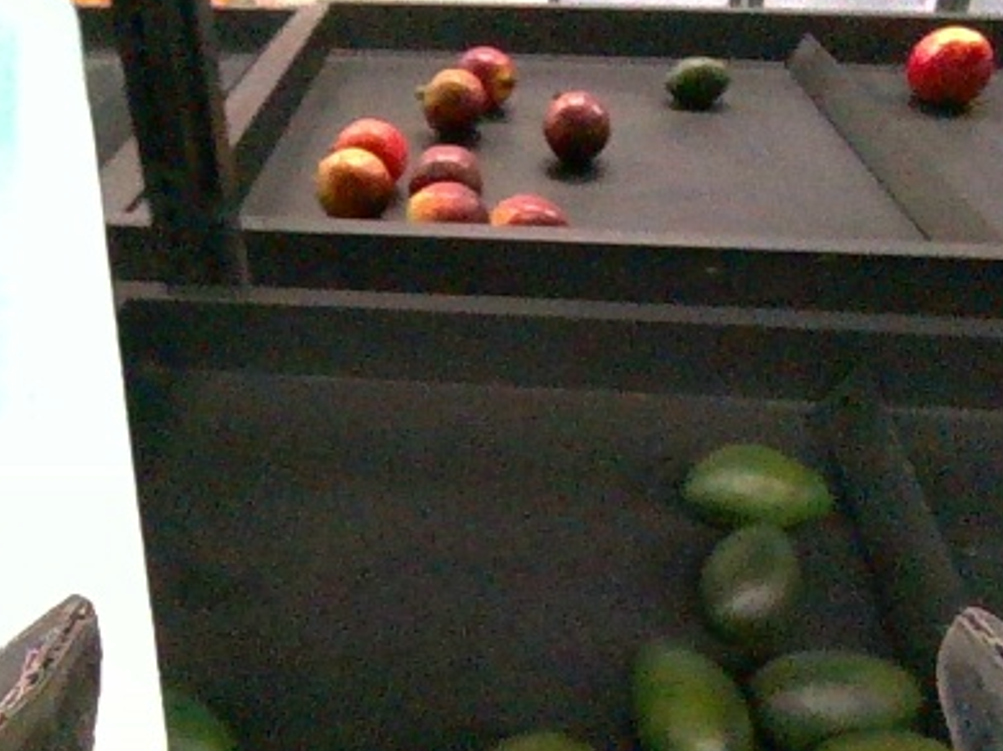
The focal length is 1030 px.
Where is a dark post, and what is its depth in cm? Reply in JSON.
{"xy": [165, 14], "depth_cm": 74.8}
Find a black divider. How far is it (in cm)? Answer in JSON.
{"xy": [896, 528], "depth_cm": 65.4}
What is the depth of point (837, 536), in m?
0.67
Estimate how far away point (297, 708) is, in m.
0.57
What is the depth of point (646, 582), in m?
0.65
